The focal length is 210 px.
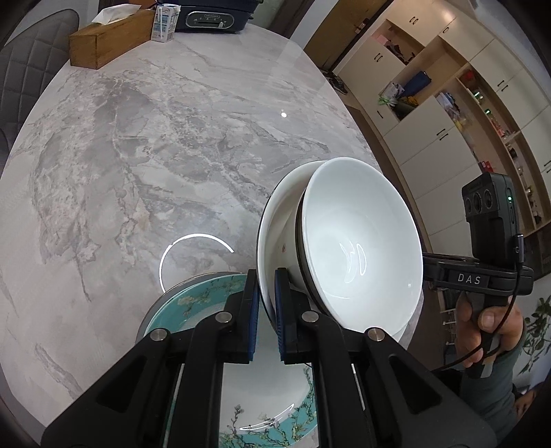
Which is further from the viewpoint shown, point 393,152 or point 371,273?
point 393,152

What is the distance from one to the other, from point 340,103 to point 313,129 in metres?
0.229

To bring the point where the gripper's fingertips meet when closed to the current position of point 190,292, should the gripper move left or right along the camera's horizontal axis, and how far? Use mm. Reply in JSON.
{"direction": "left", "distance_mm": 66}

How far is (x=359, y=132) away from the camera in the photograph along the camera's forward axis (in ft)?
1.628

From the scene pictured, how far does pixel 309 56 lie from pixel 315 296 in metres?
3.351

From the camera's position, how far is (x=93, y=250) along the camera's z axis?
6.81 inches

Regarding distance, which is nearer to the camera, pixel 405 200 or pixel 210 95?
pixel 210 95

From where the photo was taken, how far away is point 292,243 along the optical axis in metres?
0.111

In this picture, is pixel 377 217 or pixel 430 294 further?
pixel 430 294

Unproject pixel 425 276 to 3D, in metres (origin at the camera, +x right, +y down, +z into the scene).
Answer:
(0.124, 0.043, 0.131)

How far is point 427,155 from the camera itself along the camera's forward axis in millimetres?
1824

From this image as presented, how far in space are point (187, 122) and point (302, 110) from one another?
26.1cm

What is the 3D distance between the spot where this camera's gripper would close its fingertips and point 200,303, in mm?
89

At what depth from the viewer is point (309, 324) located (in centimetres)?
7.3

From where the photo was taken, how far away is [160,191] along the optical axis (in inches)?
9.08

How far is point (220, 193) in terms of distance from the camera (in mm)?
264

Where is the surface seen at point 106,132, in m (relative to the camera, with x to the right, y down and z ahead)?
(-0.235, -0.131, 0.222)

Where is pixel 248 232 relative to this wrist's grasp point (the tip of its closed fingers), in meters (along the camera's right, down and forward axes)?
(-0.024, -0.022, 0.128)

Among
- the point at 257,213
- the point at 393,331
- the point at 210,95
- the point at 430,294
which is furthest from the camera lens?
the point at 430,294

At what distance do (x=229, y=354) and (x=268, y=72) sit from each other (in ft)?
1.864

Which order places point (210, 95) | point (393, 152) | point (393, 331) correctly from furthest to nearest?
point (393, 152) → point (210, 95) → point (393, 331)

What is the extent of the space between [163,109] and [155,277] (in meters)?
0.256

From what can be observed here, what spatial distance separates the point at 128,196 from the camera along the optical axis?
0.695 feet

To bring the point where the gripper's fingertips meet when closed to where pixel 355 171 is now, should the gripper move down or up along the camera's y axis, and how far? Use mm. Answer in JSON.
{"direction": "up", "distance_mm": 72}

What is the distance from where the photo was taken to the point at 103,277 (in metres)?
0.169

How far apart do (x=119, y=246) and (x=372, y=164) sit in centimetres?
51.7

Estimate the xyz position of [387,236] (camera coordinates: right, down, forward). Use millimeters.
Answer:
(96, 11, 153)
